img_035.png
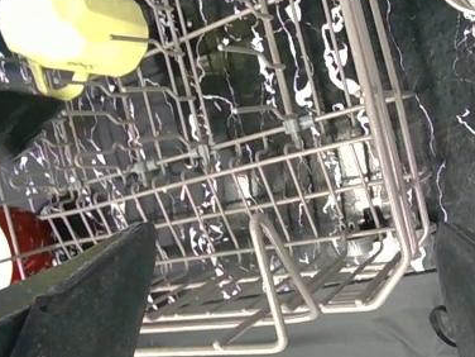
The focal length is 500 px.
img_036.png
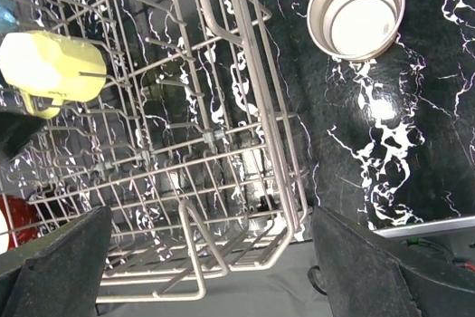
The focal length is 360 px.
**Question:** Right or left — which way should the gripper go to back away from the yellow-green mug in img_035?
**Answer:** right

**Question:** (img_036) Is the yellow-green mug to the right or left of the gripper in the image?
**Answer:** left

